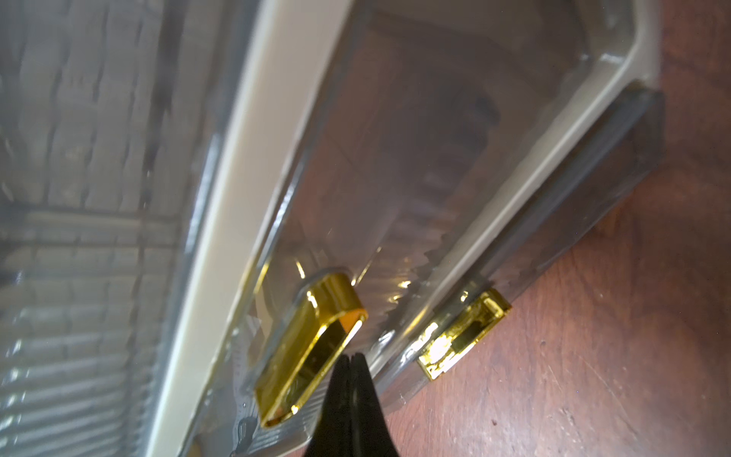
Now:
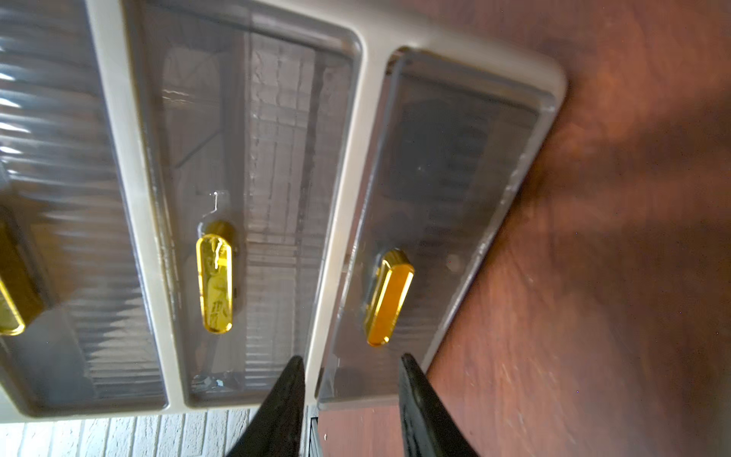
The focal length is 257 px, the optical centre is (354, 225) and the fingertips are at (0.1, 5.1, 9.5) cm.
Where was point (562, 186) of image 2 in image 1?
[659, 213]
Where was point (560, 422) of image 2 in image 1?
[621, 422]
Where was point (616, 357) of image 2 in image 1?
[702, 376]
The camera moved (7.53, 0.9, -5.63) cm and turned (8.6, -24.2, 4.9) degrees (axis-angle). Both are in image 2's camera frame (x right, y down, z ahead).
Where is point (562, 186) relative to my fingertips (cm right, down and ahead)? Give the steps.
Same point in image 1: (659, 213)
Lens distortion: small
Corrected for the turn = (659, 213) rotated by (-8.6, 24.2, -4.9) degrees = (1240, 193)
Parallax in x = 1240 - 562 = 678 px
Pixels from centre = 1240 - 354 = 886 px
Depth = (focal length * move right - pixels from centre * move ahead) / parallax = (257 * 7.53 - 886 * (-5.63)) / 678 = (1935.21 - (-4988.18)) / 678 = 6923.39 / 678 = 10.2 cm
Right of the camera ~ 8.3 cm
Down from the camera ~ -1.4 cm
Offset = (right, down, depth) - fingertips = (8.3, -1.4, 10.2) - (0.1, 5.1, 9.5) = (8.2, -6.5, 0.7) cm
Between the fingers? no
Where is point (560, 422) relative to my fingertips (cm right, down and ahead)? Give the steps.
Same point in image 1: (621, 422)
Lens distortion: small
Corrected for the turn = (621, 422) rotated by (-8.6, 24.2, -4.9) degrees = (1354, 772)
Parallax in x = 1354 - 560 = 794 px
Pixels from centre = 1354 - 354 = 1000 px
Depth = (focal length * move right - pixels from centre * move ahead) / parallax = (257 * 7.53 - 1000 * (-5.63)) / 794 = (1935.21 - (-5630)) / 794 = 7565.21 / 794 = 9.5 cm
Right of the camera ~ 7.7 cm
Down from the camera ~ 6.8 cm
Offset = (right, down, depth) - fingertips = (7.7, 6.8, 9.5) - (0.1, 5.1, 9.5) = (7.6, 1.7, 0.0) cm
Between the fingers? no
